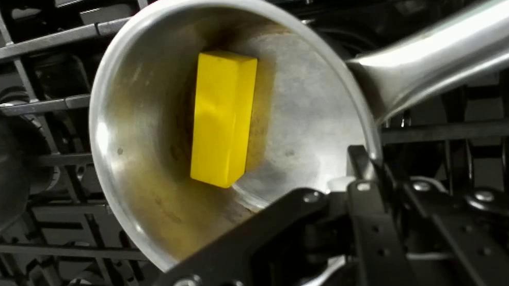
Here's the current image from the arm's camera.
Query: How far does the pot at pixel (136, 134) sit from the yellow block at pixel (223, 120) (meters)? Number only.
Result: 0.052
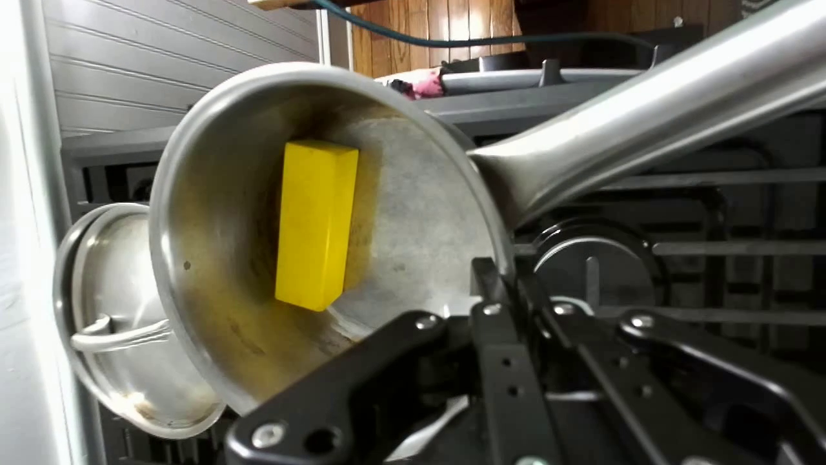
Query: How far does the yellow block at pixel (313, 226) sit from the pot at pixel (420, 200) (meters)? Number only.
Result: 0.051
